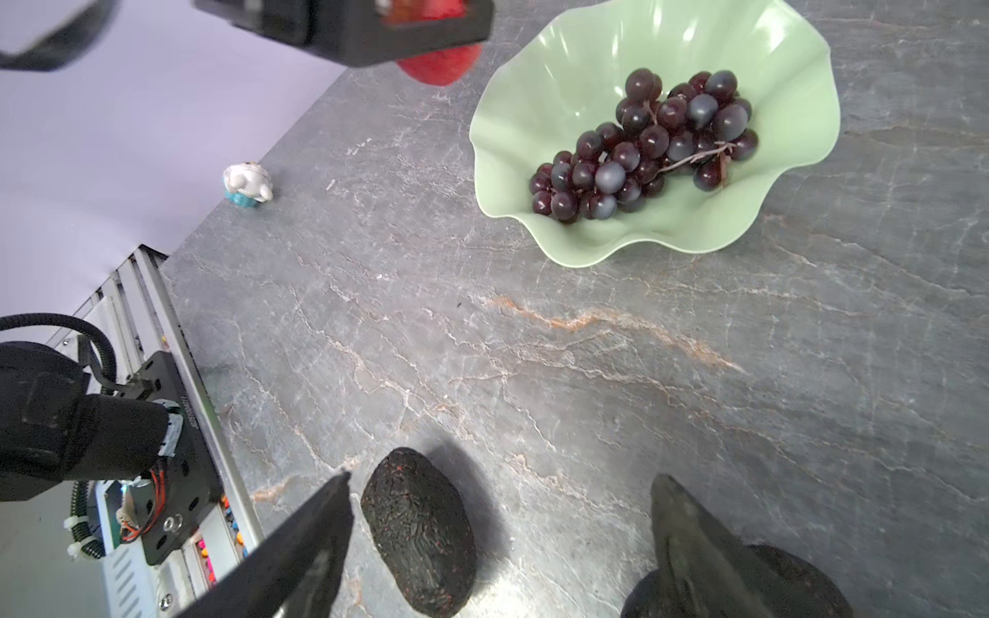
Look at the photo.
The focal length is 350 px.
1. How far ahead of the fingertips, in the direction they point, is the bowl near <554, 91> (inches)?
11.1
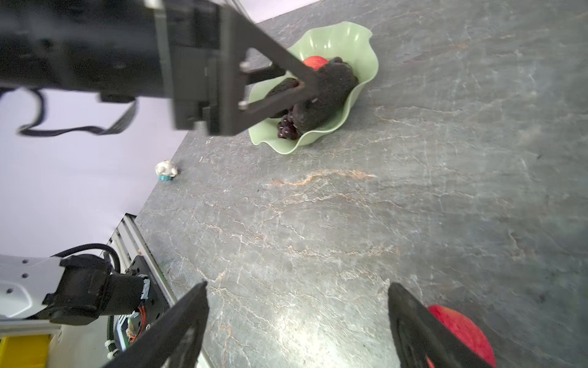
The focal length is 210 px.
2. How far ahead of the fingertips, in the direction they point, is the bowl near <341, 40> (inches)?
12.8
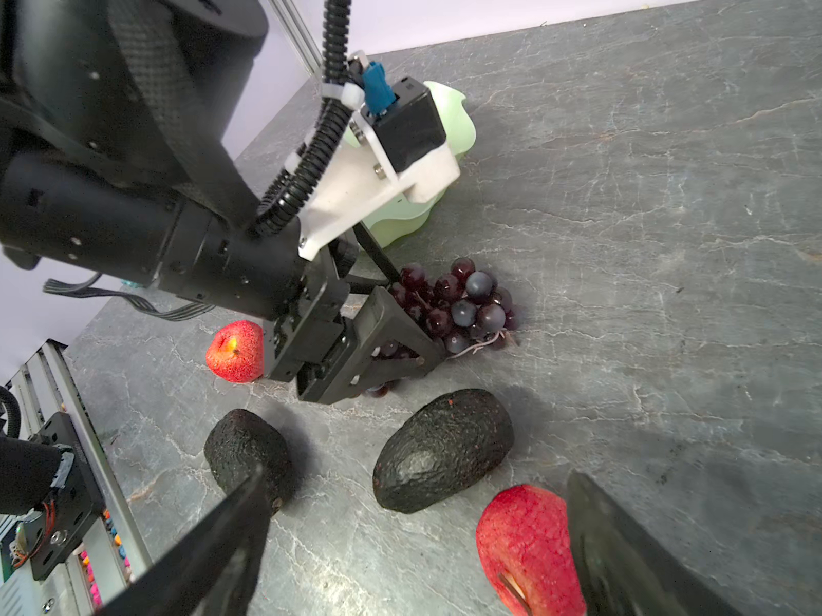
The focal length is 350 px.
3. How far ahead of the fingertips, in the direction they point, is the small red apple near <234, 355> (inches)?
7.7
